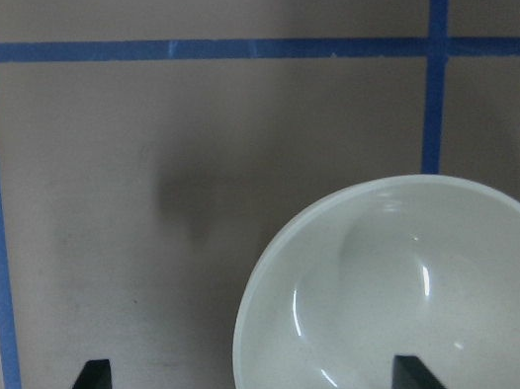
TCP aim correction toward the bowl at (406, 265): right: 9.2 centimeters / up: 1.4 centimeters
forward gap from fingertips along the gripper's axis to the bowl at (406, 265): 9.1 centimeters
